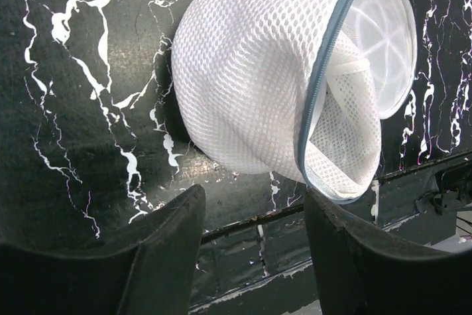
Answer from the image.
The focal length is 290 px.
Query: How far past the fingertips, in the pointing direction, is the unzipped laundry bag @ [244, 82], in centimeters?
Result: 5.6
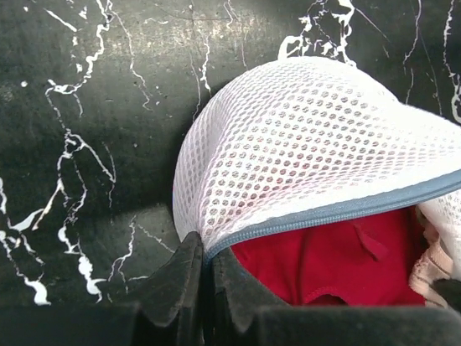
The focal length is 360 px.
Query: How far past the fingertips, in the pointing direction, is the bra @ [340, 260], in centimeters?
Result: 2.4
